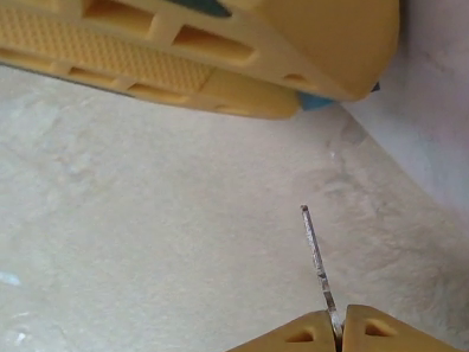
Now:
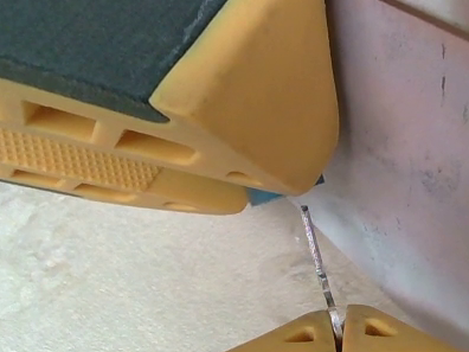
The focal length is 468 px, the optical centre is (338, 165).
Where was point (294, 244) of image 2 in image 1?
[329, 160]
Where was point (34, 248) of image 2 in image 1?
[59, 153]
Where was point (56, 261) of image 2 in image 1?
[81, 167]
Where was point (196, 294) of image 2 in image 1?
[223, 207]
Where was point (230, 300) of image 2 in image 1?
[259, 215]
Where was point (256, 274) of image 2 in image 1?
[287, 189]
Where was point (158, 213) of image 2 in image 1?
[185, 122]
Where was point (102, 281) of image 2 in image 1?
[128, 189]
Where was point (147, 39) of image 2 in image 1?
moved
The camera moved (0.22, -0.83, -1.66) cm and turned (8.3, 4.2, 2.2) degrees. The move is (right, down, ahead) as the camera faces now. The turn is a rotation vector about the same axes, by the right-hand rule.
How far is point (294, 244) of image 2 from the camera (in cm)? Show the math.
In image 1: (329, 160)
Lens distortion: small
With the camera's turn undone = (329, 160) rotated by (-8.3, -4.2, -2.2) degrees = (295, 229)
Disparity in y = 229 - 244 = -15 px
Pixels from centre = 229 - 165 = 64 px
Depth = (focal length · move down - pixels from centre · move ahead) / disparity = (468 · (-0.83) - 64 · (-1.66)) / (-15) = (-388.44 - (-106.24)) / (-15) = -282.2 / (-15) = 18.8 cm
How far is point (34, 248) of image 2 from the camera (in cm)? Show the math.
In image 1: (59, 153)
Lens distortion: small
With the camera's turn undone = (59, 153) rotated by (-8.3, -4.2, -2.2) degrees = (9, 234)
Disparity in x = 9 - 34 = -25 px
Pixels from centre = 9 - 338 = -329 px
Depth = (focal length · move right - pixels from centre · move ahead) / disparity = (468 · 0.22 - (-329) · (-1.66)) / (-25) = (102.96 - 546.14) / (-25) = -443.18 / (-25) = 17.7 cm
